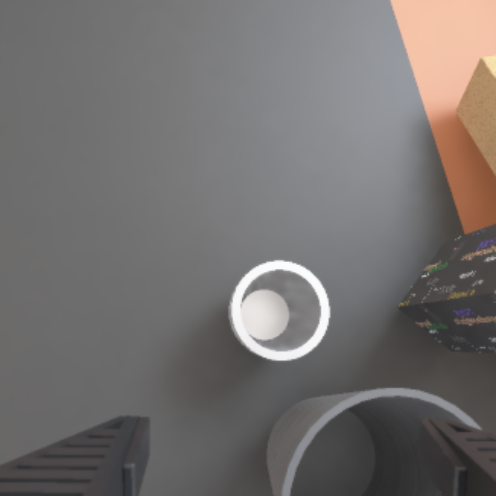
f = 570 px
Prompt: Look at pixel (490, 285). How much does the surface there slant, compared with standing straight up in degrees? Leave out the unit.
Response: 0

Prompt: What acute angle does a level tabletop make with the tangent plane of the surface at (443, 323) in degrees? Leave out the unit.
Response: 90

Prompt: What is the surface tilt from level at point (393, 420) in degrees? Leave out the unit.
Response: 83

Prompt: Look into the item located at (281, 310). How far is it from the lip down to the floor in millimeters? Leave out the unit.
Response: 48

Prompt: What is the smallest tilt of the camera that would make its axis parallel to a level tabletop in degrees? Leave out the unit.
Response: 78

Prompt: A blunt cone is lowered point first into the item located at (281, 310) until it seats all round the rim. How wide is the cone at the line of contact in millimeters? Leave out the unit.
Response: 40

